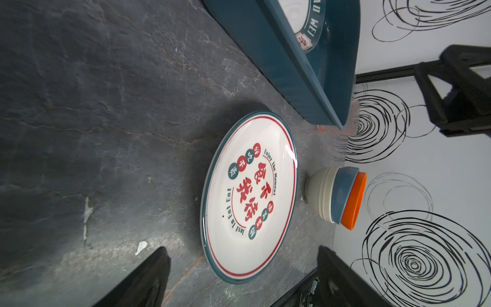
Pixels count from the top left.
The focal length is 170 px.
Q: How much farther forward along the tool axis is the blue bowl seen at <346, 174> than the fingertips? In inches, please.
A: 8.7
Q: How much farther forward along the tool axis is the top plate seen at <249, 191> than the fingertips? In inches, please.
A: 5.0
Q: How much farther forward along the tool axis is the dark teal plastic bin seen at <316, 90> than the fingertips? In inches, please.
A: 6.1
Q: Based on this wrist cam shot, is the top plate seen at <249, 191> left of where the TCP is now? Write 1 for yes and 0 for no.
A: 0
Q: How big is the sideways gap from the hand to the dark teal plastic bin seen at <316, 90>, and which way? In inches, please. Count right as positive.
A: 3.5
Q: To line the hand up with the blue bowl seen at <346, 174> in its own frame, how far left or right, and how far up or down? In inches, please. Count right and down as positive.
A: 8.1, 3.6
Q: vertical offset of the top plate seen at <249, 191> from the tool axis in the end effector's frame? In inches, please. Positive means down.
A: 2.2
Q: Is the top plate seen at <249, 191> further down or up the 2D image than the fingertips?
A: up
